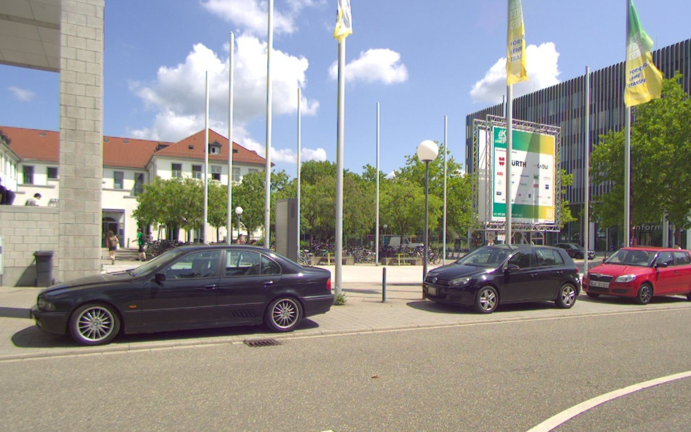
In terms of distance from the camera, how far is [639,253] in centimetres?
1494

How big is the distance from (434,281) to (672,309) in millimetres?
5894

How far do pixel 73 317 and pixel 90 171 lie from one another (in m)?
3.06

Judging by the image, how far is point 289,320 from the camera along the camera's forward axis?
7961mm

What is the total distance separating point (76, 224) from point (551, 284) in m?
10.3

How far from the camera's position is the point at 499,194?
51.9ft

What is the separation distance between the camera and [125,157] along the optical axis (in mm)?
70095

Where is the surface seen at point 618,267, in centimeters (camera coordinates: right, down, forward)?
(745, 136, 1300)

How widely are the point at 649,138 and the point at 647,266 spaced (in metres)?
19.6

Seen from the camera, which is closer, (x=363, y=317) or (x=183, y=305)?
(x=183, y=305)

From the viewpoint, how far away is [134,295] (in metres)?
6.85

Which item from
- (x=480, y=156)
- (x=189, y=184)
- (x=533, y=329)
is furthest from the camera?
(x=189, y=184)

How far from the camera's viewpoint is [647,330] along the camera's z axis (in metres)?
8.22

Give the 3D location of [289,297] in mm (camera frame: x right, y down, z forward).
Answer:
(-958, 1335, 8055)

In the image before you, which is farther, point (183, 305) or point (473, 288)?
point (473, 288)

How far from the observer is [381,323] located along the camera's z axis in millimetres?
8614

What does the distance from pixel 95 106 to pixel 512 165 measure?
12657 mm

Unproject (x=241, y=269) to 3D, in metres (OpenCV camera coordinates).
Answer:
(-1.97, 0.98, 8.98)

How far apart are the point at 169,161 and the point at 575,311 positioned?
2260 inches

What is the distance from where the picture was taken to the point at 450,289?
10.4m

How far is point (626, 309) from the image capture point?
1124cm

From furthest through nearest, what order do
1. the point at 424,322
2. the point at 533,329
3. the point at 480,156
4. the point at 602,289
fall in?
1. the point at 480,156
2. the point at 602,289
3. the point at 424,322
4. the point at 533,329

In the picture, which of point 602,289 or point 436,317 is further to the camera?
point 602,289
